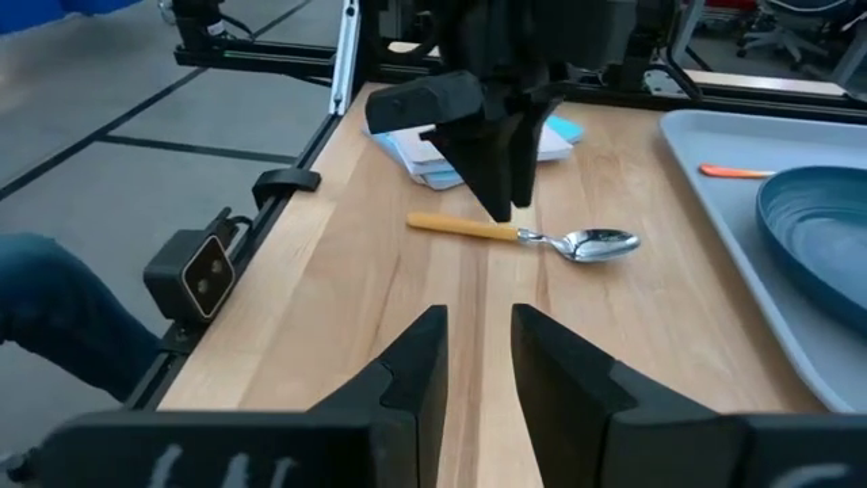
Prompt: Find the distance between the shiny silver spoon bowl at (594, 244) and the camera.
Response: ~13.7 inches

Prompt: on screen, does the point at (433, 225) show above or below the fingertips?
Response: above

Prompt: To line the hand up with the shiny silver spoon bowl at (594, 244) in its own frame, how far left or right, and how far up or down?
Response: 4.5 inches right and 2.5 inches down

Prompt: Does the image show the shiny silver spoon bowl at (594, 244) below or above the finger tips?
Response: above

